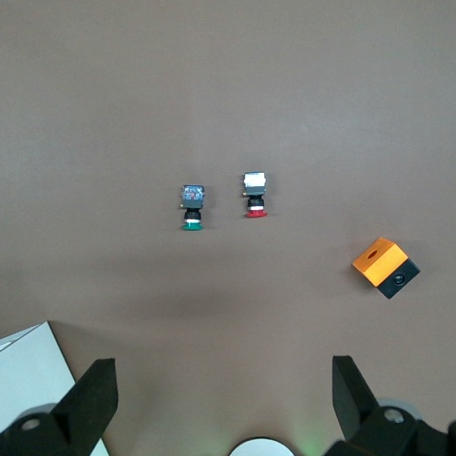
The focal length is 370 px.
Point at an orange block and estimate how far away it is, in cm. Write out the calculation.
Position in the image: (383, 256)
Edge pixels: (365, 274), (397, 244)
Apparent size = sqrt((397 - 365)**2 + (274 - 244)**2) = 44 px
Real size ~ 7.1 cm
Distance from the camera = focal length * real size / apparent size = 370 * 7.1 / 44 = 59.7 cm
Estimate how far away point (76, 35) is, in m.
0.636
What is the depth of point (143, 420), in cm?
72.8
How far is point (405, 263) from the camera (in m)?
0.602
